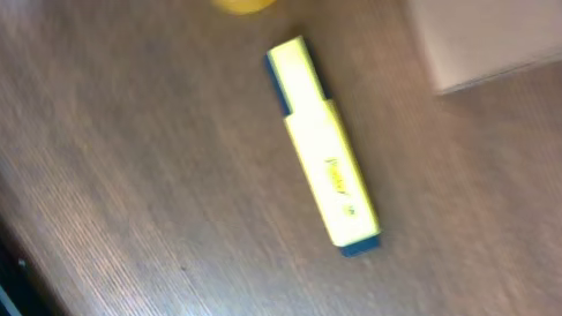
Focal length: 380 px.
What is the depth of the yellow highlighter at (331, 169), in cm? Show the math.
Physical size ≈ 11.9 cm
Endpoints: (282, 44), (363, 250)
Size in the image = √((363 − 282)² + (250 − 44)²) = 221 px
Depth = focal length × physical size / size in the image = 380 × 11.9 / 221 = 20.5 cm
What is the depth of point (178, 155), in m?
0.219
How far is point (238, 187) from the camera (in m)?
0.221
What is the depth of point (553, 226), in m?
0.215
